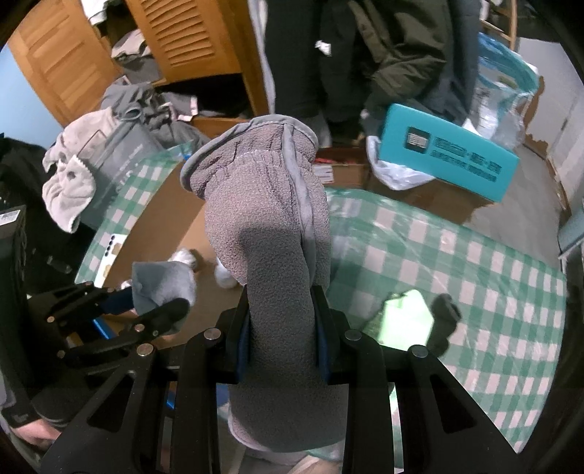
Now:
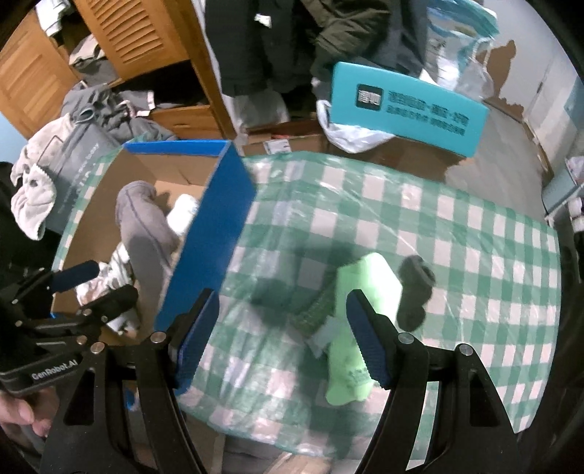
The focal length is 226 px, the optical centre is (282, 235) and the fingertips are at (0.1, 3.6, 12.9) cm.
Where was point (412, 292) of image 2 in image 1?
[441, 325]
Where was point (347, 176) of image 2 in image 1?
[396, 218]
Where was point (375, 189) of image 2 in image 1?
[419, 233]
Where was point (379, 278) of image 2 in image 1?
[416, 312]
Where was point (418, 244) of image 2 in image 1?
[449, 283]
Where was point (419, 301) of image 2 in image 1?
[445, 334]
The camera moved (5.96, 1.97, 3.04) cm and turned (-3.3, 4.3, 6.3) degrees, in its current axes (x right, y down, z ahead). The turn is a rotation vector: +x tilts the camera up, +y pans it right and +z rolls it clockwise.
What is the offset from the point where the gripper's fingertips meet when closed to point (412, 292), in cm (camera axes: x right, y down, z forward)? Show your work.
In image 1: (441, 325)
Lens distortion: too large to triangulate
Depth ≈ 21.9 cm
Right of the camera ≈ 14.7 cm
Down from the camera ≈ 6.4 cm
From the fingertips = (right, down, depth) - fingertips = (14.7, 6.4, 21.9) - (0.1, 3.6, 12.9) = (14.6, 2.8, 9.0) cm
Would closing now pinch that exact spot? no
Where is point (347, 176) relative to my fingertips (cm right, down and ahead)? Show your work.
In image 1: (396, 218)
Lens distortion: too large to triangulate
Depth ≈ 30.4 cm
Right of the camera ≈ 9.2 cm
Down from the camera ≈ -8.4 cm
From the fingertips = (right, down, depth) - fingertips = (9.2, -8.4, 30.4) - (0.1, 3.6, 12.9) = (9.1, -12.0, 17.5) cm
Would closing now pinch that exact spot? no
